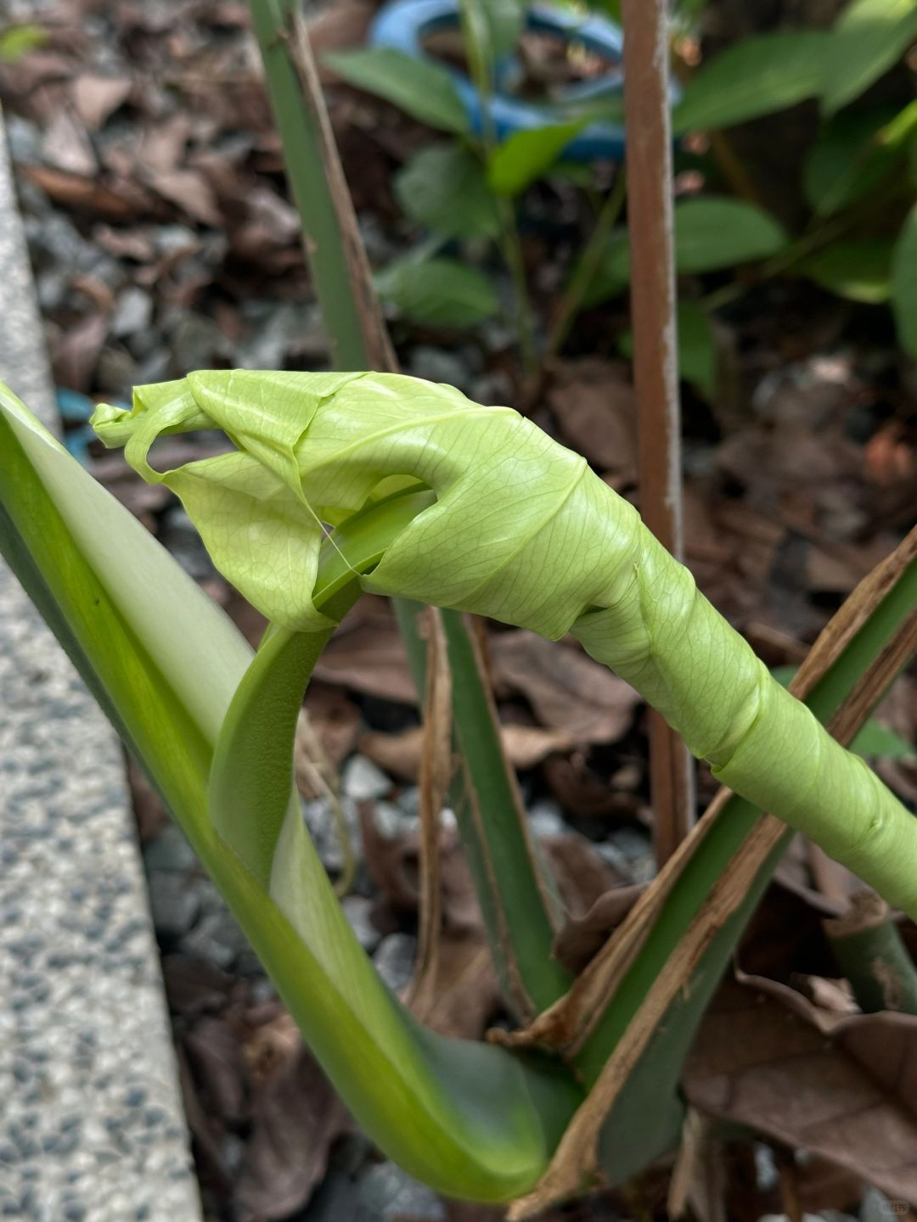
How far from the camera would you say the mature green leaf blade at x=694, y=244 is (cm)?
It's 90.2 centimeters away.
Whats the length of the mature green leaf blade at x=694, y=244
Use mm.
close to 100 millimeters
